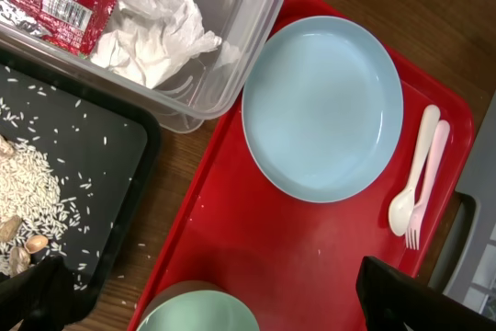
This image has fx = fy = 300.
> Left/right offset of the red wrapper with respect to the end effector, in cm?
11 to the left
> what's the side-to-side gap from the fingers to the white spoon at 401,206
[cm]
22 to the right
> How far should I advance the hand so its fingertips are level with the white utensil handle at 430,119, in cm? Just the number.
26
> For the next grasp on the white utensil handle at 430,119, shift left or shift right?
right
> If the gripper moves 38 cm in the direction it points, is it still short of the red wrapper, or not? Reply YES or NO.
NO
> Tell me whether the jaws would still fall short of the white spoon at 401,206 once pushed 10 cm along their axis. Reply YES or NO.
YES
